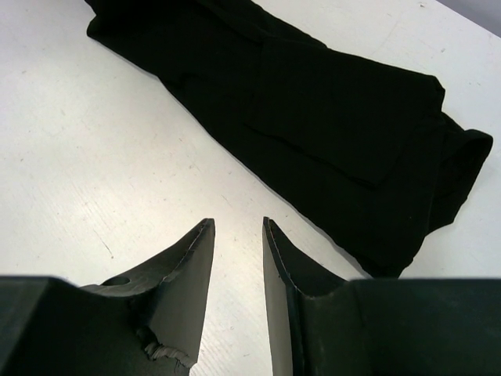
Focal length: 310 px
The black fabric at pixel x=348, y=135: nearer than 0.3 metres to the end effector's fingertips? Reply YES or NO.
YES

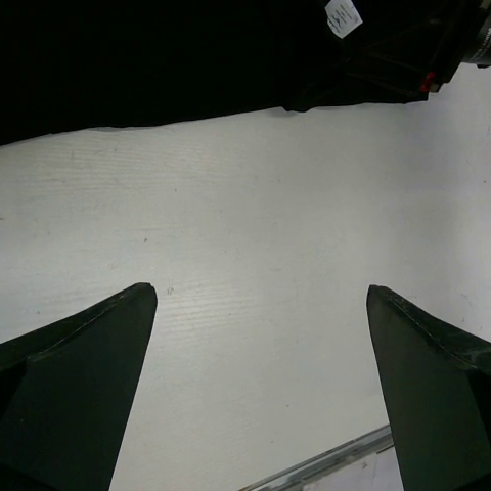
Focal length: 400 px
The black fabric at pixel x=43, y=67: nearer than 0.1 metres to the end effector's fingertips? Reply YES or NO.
NO

